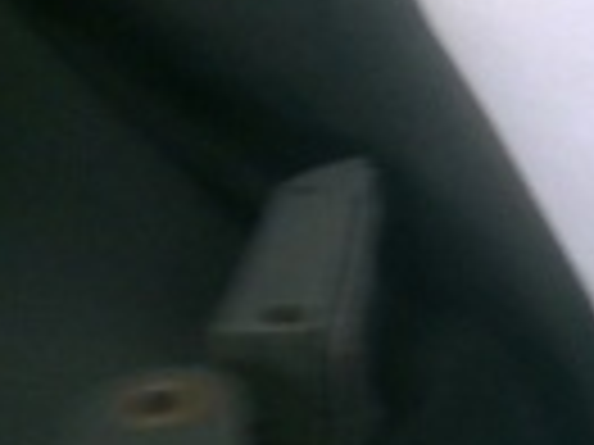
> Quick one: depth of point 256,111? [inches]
5.6 in
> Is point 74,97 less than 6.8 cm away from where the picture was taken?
no
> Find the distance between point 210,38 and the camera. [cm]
14.7 cm
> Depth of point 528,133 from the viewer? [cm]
12.6 cm
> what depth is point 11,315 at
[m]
0.138 m
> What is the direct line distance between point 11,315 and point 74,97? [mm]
37 mm
